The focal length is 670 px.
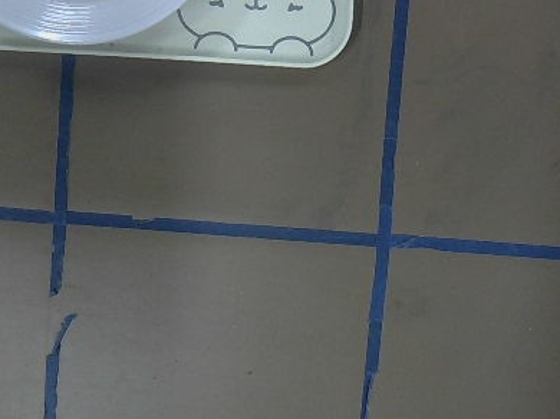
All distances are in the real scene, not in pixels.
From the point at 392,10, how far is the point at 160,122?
0.620ft

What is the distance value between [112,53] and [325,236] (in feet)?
0.672

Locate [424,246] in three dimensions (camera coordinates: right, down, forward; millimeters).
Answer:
(109, 28, 497)

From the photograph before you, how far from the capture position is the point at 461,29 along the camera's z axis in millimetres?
486

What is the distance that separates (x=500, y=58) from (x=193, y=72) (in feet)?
0.741

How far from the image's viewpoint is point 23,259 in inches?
19.68

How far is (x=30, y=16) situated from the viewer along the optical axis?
49.5cm

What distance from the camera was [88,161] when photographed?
49.9 cm

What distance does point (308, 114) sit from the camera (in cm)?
49.5

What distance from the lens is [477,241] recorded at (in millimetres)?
496

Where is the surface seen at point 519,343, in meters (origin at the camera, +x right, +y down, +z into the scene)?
(0.183, 0.103, 0.499)

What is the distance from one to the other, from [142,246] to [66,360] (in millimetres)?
103

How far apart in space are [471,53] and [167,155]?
0.236 m

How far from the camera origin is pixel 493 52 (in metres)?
0.486

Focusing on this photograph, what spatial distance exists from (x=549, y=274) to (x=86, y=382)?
35.7 cm

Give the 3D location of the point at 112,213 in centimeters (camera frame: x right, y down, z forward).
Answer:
(-12.3, 0.3, 49.9)

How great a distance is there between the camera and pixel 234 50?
0.493m

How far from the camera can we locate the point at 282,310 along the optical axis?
503 mm
